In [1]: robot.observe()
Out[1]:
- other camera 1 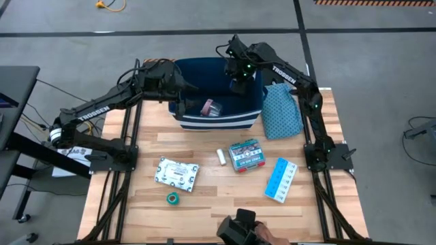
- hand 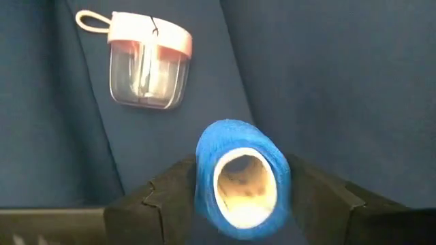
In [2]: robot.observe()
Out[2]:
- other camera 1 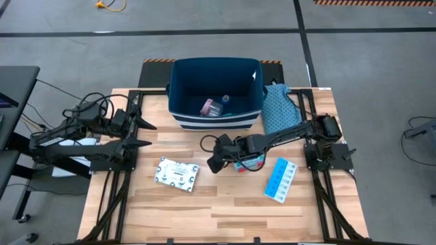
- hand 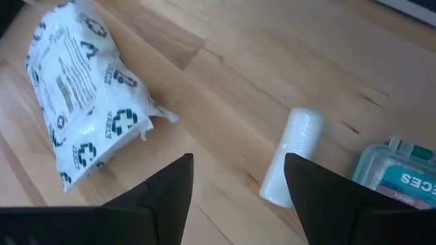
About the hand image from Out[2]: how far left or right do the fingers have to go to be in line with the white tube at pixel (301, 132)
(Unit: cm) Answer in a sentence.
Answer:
I need to move sideways to line up with the white tube at pixel (301, 132), and the move is 5.1 cm to the right.
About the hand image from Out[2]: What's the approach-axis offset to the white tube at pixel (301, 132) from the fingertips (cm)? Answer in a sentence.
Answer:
The axial distance from the jaws to the white tube at pixel (301, 132) is 5.6 cm.
